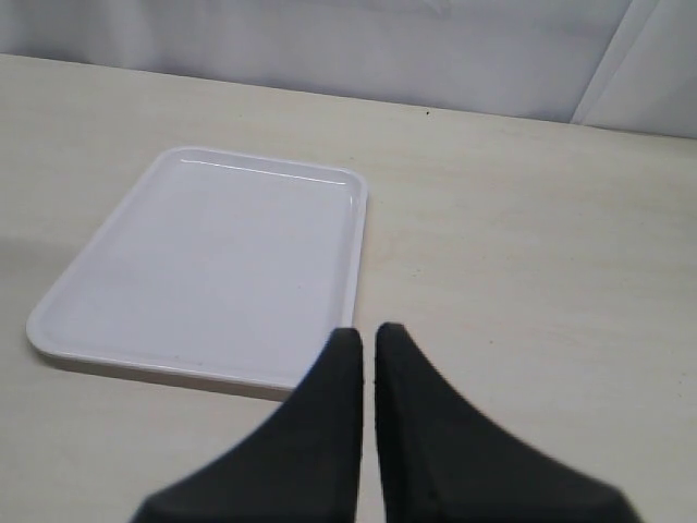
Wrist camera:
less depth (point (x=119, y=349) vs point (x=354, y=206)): Point (x=119, y=349)
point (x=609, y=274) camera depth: 0.454m
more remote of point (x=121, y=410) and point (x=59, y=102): Point (x=59, y=102)
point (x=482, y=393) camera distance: 0.339m
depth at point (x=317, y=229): 0.458m
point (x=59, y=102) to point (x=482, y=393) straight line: 0.535m
